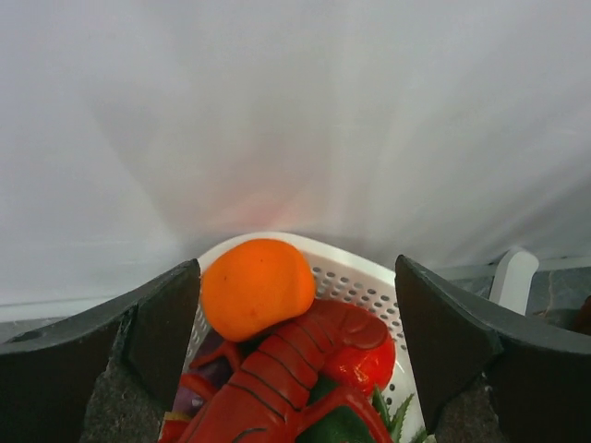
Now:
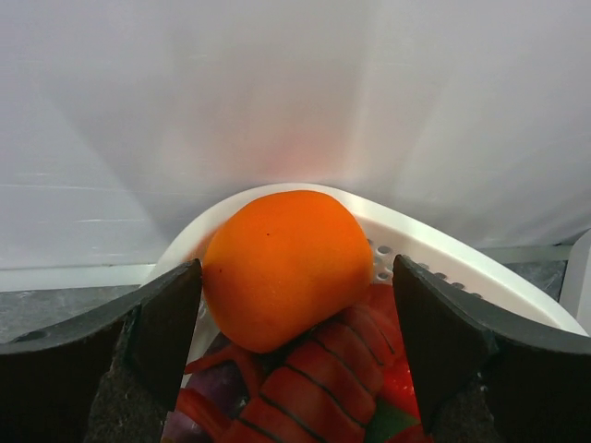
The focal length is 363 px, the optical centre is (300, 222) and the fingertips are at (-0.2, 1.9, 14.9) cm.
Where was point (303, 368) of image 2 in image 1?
[269, 352]
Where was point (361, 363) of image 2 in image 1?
[308, 350]
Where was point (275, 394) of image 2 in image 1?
[251, 368]
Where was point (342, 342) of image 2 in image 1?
[295, 336]
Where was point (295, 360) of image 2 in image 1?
[264, 347]
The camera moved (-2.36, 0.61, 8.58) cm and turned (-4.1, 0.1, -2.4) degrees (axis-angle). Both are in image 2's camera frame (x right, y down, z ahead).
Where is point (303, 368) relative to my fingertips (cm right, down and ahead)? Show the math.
Same point in image 1: (269, 352)
Lens distortion: small
Without the rotation = (269, 352) rotated by (4.1, -0.1, 2.4) degrees = (264, 322)
Parallax in y = 322 - 368 = -46 px
Pixels from centre = 322 - 222 = 100 px
Depth = (focal length · move down - pixels from centre · move ahead) / parallax = (363 · 0.61 - 100 · 8.58) / (-46) = (221.43 - 858) / (-46) = -636.57 / (-46) = 13.8 cm
Right of the camera = (x - centre x) · depth / focal length = (303 - 300) · 13.8 / 363 = 0.1 cm
Down from the camera = (y - centre y) · depth / focal length = (368 - 222) · 13.8 / 363 = 5.6 cm
From the fingertips = (right, down, depth) - fingertips = (0.1, 5.6, 13.8) - (-0.2, 1.9, 14.9) = (0.3, 3.7, -1.1) cm
Would closing now pinch that exact spot? maybe
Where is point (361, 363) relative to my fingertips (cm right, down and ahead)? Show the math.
Same point in image 1: (308, 350)
Lens distortion: small
Without the rotation = (308, 350) rotated by (4.1, -0.1, 2.4) degrees = (302, 322)
Parallax in x = 302 - 361 = -59 px
Pixels from centre = 302 - 300 = 2 px
Depth = (focal length · move right - pixels from centre · move ahead) / parallax = (363 · (-2.36) - 2 · 8.58) / (-59) = (-856.68 - 17.16) / (-59) = -873.84 / (-59) = 14.8 cm
Right of the camera = (x - centre x) · depth / focal length = (361 - 300) · 14.8 / 363 = 2.5 cm
Down from the camera = (y - centre y) · depth / focal length = (363 - 222) · 14.8 / 363 = 5.7 cm
From the fingertips = (right, down, depth) - fingertips = (2.5, 5.7, 14.8) - (-0.2, 1.9, 14.9) = (2.7, 3.8, -0.1) cm
Would closing now pinch that exact spot? no
